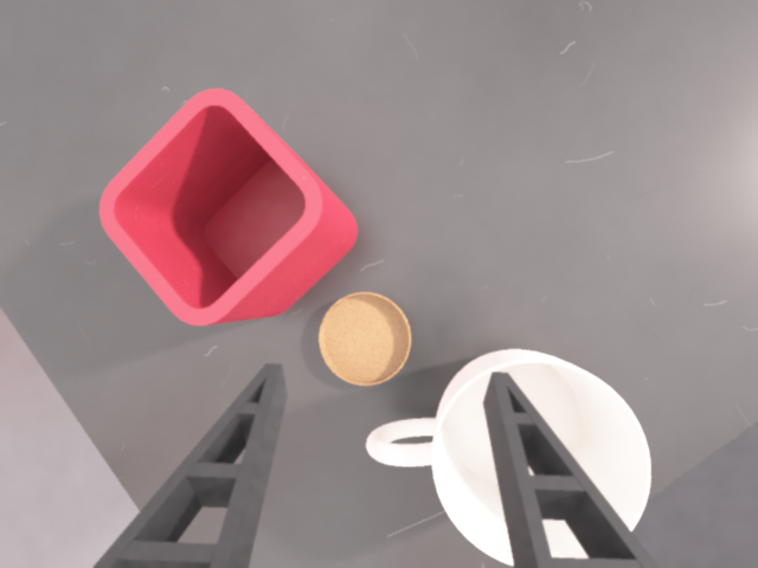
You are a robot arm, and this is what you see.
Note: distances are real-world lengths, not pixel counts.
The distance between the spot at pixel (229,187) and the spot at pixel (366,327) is 5.1 in.
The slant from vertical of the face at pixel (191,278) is 0 degrees.
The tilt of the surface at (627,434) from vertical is 1 degree.
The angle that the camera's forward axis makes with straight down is 8 degrees.
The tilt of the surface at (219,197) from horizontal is 90 degrees.
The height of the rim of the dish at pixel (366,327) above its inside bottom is 0.3 in.
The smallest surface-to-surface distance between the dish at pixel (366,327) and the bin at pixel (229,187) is 0.8 in.
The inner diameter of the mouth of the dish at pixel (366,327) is 2.3 in.
